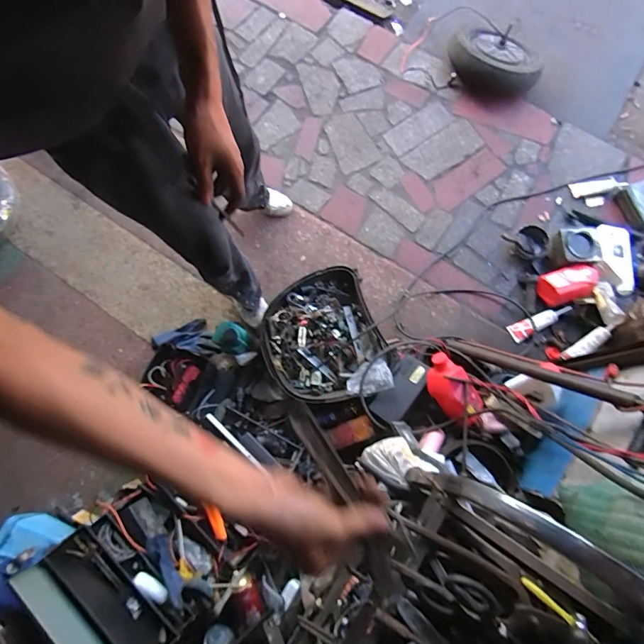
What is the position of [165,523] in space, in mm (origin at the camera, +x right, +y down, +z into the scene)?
(-443, 571, 1134)

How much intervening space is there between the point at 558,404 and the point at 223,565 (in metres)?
1.026

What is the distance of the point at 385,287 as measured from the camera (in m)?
1.436

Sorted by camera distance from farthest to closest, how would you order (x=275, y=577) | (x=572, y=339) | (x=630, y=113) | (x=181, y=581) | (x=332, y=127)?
1. (x=630, y=113)
2. (x=332, y=127)
3. (x=572, y=339)
4. (x=275, y=577)
5. (x=181, y=581)

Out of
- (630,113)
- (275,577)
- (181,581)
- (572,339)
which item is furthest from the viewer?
(630,113)

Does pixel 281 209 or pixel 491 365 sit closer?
pixel 491 365

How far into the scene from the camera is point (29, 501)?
122.1 cm

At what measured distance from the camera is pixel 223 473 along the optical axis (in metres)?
0.335

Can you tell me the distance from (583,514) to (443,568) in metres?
0.233

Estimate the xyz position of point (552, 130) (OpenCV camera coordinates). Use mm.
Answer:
(1032, -855, 1791)

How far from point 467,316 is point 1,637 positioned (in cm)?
159.5

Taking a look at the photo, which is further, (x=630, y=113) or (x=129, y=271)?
(x=630, y=113)

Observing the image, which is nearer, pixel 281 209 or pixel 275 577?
pixel 275 577

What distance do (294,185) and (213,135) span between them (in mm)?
1138

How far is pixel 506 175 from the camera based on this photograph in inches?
66.03

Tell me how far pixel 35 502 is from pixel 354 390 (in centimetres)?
103.1

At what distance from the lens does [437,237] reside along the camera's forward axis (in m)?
1.503

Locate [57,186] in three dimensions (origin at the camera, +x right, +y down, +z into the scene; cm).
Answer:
(-97.6, -49.8, 147.7)

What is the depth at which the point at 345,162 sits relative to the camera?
1.615 m

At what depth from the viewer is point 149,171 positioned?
64.1 cm

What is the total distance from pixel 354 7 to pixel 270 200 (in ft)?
4.385

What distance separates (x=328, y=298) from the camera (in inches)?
50.92

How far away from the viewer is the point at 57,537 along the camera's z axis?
110.3cm
